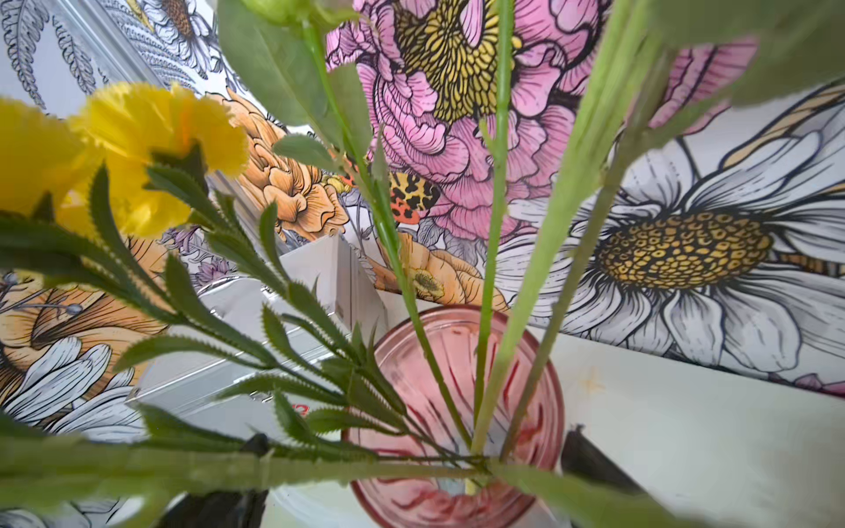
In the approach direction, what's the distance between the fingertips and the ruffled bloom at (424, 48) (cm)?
21.3
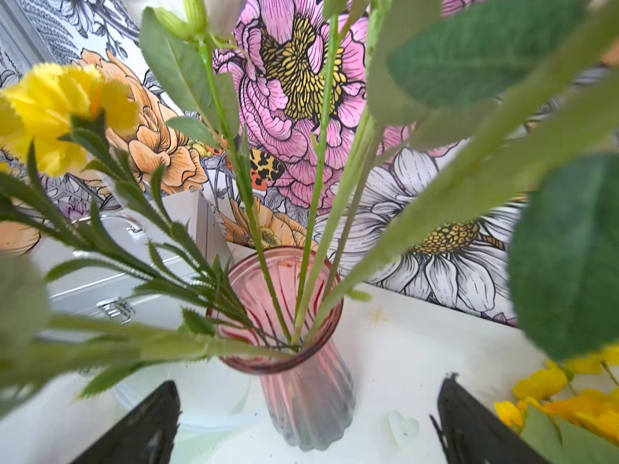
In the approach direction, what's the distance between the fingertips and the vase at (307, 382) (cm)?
8.1
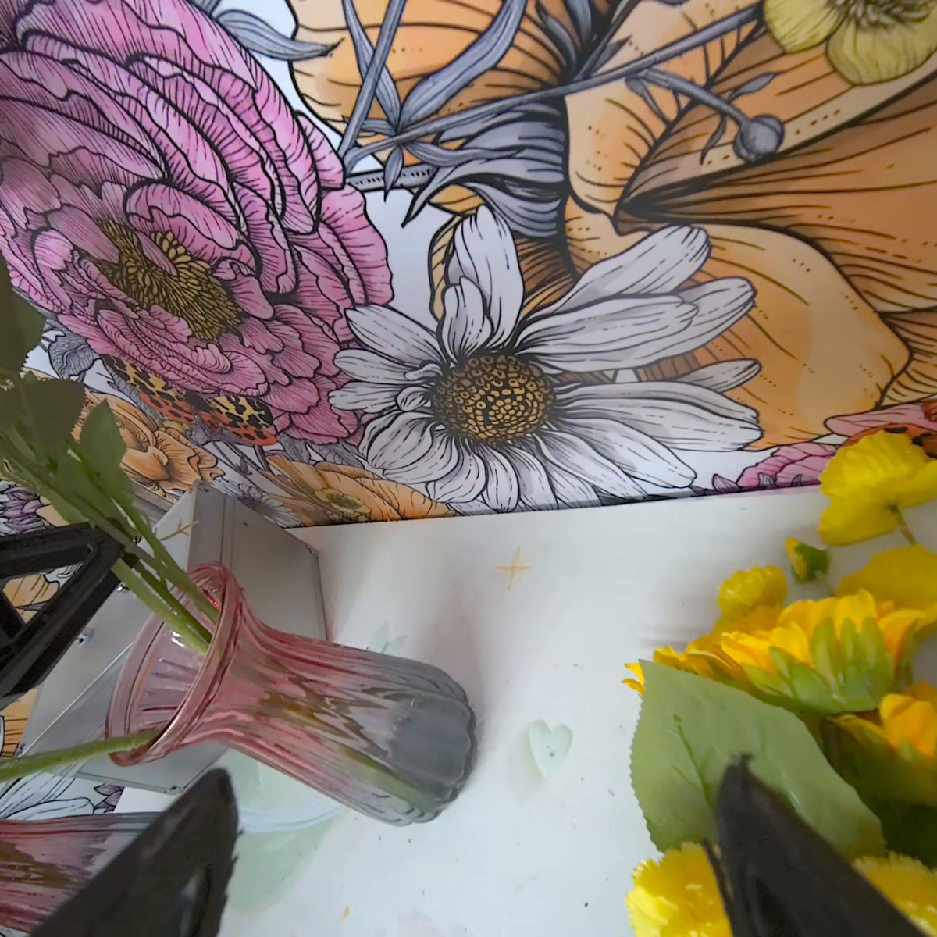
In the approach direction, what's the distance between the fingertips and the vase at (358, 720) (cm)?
16.5
